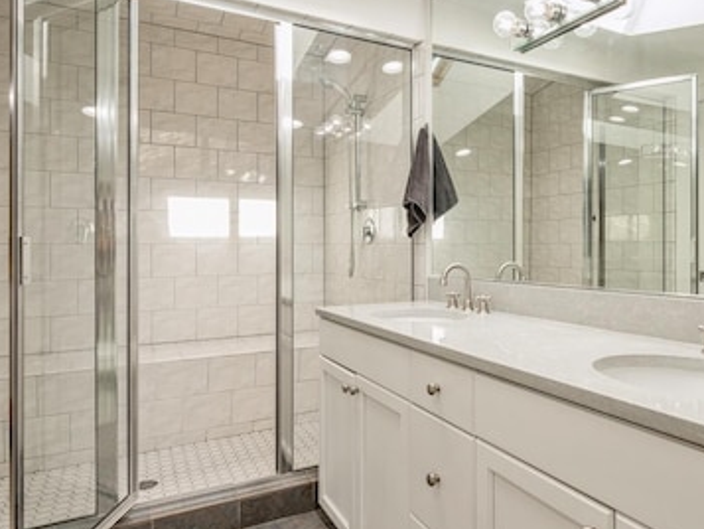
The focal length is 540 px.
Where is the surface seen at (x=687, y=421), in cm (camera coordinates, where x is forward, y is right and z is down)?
(74, 49, 23)

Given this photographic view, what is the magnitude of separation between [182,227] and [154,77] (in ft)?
2.99

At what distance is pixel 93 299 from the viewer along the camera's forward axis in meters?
2.06

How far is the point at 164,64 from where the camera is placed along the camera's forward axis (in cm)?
339

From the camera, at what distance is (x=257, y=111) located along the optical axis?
3593 millimetres

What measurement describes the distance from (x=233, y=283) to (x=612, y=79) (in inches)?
103

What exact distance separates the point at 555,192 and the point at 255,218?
2.24m

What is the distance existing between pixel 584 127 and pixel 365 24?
3.68 feet

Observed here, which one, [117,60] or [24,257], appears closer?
[24,257]

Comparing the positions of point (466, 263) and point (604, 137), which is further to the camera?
point (466, 263)

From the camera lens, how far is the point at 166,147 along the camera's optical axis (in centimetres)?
344

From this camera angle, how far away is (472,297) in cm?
216

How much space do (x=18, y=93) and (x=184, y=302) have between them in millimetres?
2034

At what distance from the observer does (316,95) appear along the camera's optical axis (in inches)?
99.9

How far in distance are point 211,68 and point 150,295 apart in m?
1.45

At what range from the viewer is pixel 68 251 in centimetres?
195

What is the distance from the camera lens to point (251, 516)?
87.9 inches

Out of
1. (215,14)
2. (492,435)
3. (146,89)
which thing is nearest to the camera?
(492,435)

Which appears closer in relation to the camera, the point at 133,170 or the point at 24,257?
the point at 24,257

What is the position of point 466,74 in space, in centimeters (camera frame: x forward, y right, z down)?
(228, 50, -83)

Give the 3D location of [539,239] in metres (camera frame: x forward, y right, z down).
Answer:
(1.93, 0.70, -0.09)

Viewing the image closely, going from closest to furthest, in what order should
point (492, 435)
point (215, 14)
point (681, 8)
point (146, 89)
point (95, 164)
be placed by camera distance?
point (492, 435)
point (681, 8)
point (95, 164)
point (215, 14)
point (146, 89)

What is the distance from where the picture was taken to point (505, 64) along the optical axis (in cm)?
207
